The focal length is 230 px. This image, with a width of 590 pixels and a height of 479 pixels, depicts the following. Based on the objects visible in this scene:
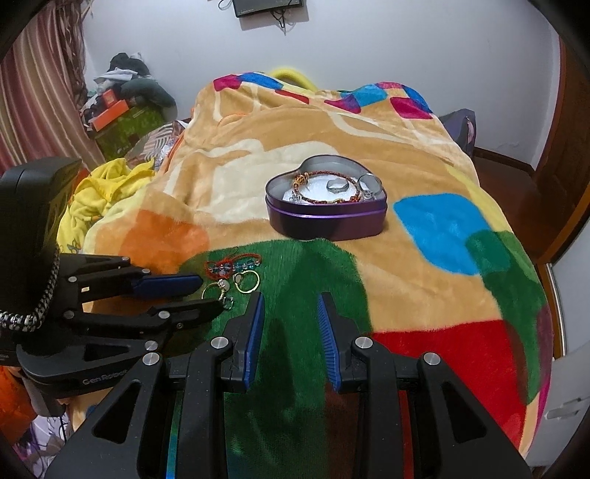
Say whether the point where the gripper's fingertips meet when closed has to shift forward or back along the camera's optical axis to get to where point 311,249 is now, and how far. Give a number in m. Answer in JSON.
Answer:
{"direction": "forward", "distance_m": 0.042}

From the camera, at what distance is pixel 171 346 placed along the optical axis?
0.435 feet

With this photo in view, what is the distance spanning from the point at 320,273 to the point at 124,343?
130 mm

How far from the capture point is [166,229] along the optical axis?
0.698 ft

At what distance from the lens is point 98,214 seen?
0.49m

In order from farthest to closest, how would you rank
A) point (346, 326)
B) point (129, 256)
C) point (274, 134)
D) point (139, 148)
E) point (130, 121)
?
point (130, 121) → point (139, 148) → point (274, 134) → point (129, 256) → point (346, 326)

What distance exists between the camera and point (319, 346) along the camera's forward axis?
0.408ft

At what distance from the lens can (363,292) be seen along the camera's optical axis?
138mm

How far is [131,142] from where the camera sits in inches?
40.71

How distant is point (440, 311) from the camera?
0.12 metres

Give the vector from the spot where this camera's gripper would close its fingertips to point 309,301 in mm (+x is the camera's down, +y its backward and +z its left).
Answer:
(1, -15, -14)

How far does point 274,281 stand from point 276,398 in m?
0.08

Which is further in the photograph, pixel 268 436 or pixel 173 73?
pixel 173 73

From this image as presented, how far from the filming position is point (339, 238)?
6.94 inches

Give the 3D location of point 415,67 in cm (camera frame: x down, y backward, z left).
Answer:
(-104.9, -88.5, -77.0)

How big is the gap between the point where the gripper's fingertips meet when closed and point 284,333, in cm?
2.0

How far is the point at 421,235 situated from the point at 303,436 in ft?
0.55

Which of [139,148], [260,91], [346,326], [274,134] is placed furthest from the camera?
[139,148]

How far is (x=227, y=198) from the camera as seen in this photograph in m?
0.24

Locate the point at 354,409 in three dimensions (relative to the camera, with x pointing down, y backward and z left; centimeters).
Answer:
(9.0, -9.6, -3.7)

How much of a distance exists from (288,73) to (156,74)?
1.04 metres

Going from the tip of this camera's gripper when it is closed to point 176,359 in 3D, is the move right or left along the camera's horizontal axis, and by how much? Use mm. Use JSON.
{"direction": "left", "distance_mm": 41}

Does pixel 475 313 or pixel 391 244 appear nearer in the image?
pixel 475 313

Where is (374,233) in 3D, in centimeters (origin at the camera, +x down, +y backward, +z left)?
(-0.8, -17.5, -7.1)

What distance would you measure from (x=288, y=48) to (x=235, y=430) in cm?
155.8

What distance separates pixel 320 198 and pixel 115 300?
19.3 cm

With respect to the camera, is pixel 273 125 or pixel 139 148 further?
pixel 139 148
